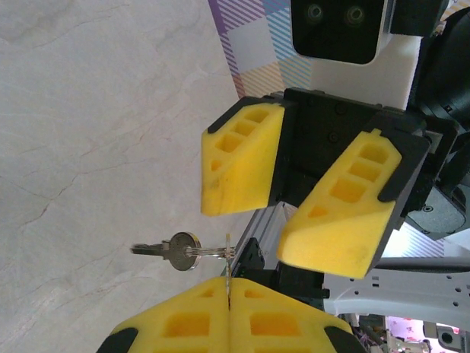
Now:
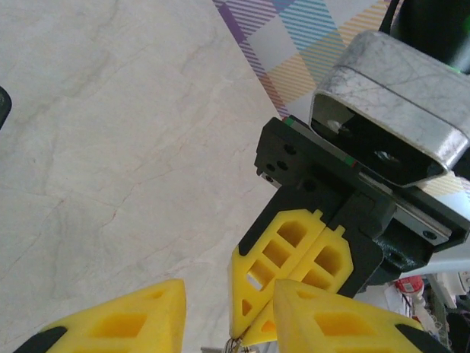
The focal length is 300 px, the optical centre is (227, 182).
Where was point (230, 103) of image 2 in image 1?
[202, 97]
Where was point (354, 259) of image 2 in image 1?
moved
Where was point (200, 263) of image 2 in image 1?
[142, 278]
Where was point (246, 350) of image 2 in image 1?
moved
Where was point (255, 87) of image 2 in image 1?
[228, 86]
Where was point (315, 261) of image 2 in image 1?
moved
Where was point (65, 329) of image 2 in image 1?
on the gripper
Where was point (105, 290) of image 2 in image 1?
[13, 312]
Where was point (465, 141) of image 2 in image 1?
moved
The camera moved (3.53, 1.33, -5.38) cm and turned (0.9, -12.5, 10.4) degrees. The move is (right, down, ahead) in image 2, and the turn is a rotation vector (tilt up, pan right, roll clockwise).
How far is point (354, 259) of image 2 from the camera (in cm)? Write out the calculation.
In image 1: it moved, so can't triangulate
Estimated depth ~ 12.4 cm
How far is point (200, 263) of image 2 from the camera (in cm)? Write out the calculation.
In image 1: (142, 278)
Lens distortion: small
Corrected for the turn = (142, 278) rotated by (-0.9, 12.5, -10.4) degrees = (227, 288)
Disparity in x = 227 - 200 = 27 px
Pixels from centre = 227 - 227 = 0 px
Depth = (focal length * move right - pixels from centre * move ahead) / disparity = (300 * 3.53 - 0 * (-5.38)) / 27 = (1059 - 0) / 27 = 1059 / 27 = 39.2 cm
